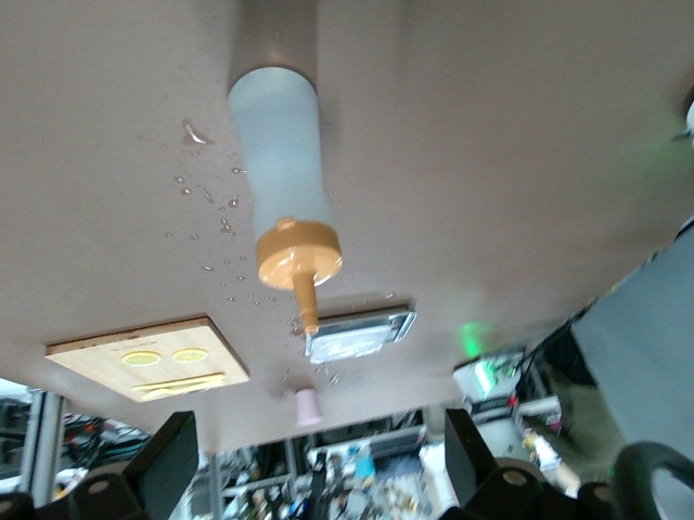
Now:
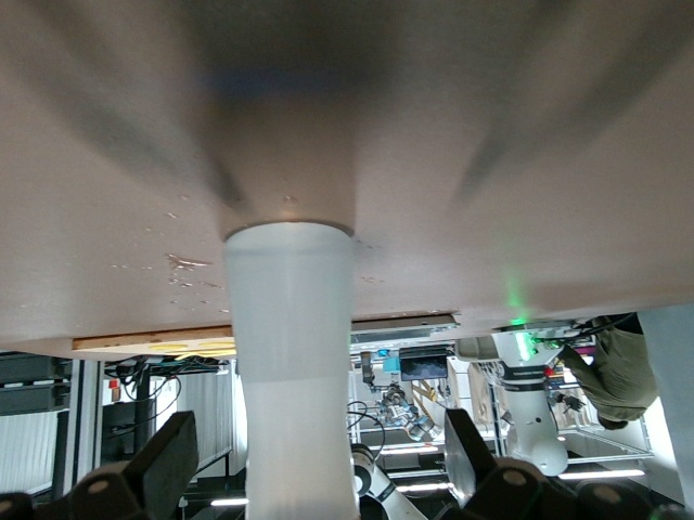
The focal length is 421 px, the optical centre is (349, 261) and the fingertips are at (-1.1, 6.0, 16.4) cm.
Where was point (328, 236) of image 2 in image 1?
[302, 85]
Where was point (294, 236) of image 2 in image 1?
[281, 81]
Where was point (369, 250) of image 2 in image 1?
[327, 130]
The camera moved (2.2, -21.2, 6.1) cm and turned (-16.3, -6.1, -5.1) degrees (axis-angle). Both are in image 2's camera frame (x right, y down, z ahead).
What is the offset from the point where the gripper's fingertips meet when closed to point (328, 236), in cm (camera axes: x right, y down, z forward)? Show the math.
In image 1: (302, 85)
Lens distortion: small
With the camera's turn undone = (302, 85) rotated by (16.3, 6.1, 5.1) degrees = (367, -81)
Shift in y = -81 - 236 = -317 px
Pixels from centre = -81 - 261 = -342 px
Depth = (focal length * move down - pixels from centre * move ahead) / shift = (421 * (-21.2) - (-342) * 6.1) / (-317) = (-8925.2 - (-2086.2)) / (-317) = -6839 / (-317) = 21.6 cm
Right of the camera = (x - centre x) * depth / focal length = (328 - 349) * 21.6 / 421 = -1.1 cm
Down from the camera = (y - centre y) * depth / focal length = (236 - 261) * 21.6 / 421 = -1.3 cm
From the fingertips = (right, down, depth) - fingertips = (-1.1, -1.3, 21.6) - (-1.1, 6.0, 16.4) = (0.0, -7.3, 5.2) cm
If I closed now, would that point be between the fingertips? no
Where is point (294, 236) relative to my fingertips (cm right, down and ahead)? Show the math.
In image 1: (281, 81)
Lens distortion: small
With the camera's turn undone = (281, 81) rotated by (16.3, 6.1, 5.1) degrees = (343, -87)
Shift in y = -87 - 236 = -323 px
Pixels from centre = -87 - 261 = -348 px
Depth = (focal length * move down - pixels from centre * move ahead) / shift = (421 * (-21.2) - (-348) * 6.1) / (-323) = (-8925.2 - (-2122.8)) / (-323) = -6802.4 / (-323) = 21.1 cm
Right of the camera = (x - centre x) * depth / focal length = (294 - 349) * 21.1 / 421 = -2.8 cm
Down from the camera = (y - centre y) * depth / focal length = (236 - 261) * 21.1 / 421 = -1.3 cm
From the fingertips = (right, down, depth) - fingertips = (-2.8, -1.3, 21.1) - (-1.1, 6.0, 16.4) = (-1.7, -7.3, 4.7) cm
If I closed now, would that point be between the fingertips? no
